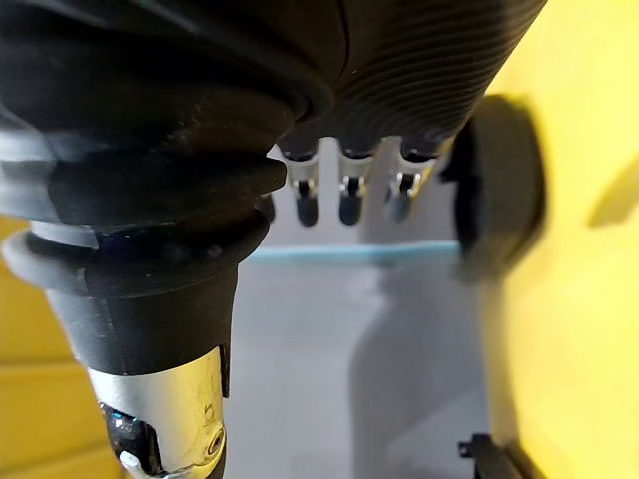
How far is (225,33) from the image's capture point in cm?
3.9

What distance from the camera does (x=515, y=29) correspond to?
0.207 feet

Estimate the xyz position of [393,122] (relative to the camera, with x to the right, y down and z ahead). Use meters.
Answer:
(0.027, -0.043, 0.101)

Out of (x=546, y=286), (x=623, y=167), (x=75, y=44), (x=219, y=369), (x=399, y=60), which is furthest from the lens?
(x=546, y=286)

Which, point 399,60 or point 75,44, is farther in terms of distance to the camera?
point 399,60

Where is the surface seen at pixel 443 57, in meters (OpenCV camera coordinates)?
(0.029, -0.042, 0.066)

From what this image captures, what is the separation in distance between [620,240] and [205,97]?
0.200m

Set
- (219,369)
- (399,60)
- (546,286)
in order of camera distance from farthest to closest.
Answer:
(546,286) → (219,369) → (399,60)

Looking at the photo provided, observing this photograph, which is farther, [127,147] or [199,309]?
[199,309]

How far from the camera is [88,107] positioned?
39mm

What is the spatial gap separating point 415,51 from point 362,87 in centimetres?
1.8

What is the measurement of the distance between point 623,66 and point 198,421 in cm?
23.8

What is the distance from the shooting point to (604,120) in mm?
157

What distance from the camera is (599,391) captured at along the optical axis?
15.8 cm

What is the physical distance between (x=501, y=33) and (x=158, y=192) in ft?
0.242

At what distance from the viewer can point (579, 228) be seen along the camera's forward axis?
0.173m

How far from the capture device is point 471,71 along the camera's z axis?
0.242ft

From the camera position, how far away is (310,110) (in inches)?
2.69

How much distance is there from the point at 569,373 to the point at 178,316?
0.224m

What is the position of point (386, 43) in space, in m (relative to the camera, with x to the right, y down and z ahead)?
(0.014, -0.039, 0.057)

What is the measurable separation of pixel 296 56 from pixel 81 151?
0.104 feet

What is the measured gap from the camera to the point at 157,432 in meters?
0.070

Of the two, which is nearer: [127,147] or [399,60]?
[127,147]
